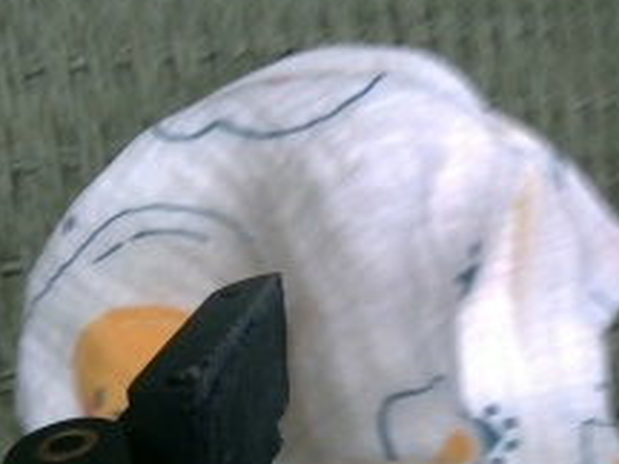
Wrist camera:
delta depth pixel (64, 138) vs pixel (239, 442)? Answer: about 9.4 centimetres
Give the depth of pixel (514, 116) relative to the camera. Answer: about 18.1 centimetres
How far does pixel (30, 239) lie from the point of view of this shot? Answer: about 17.0 centimetres
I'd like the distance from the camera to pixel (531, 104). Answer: about 18.2 centimetres
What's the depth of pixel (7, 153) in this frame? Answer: about 17.3 centimetres
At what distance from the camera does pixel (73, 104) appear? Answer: about 17.5 centimetres
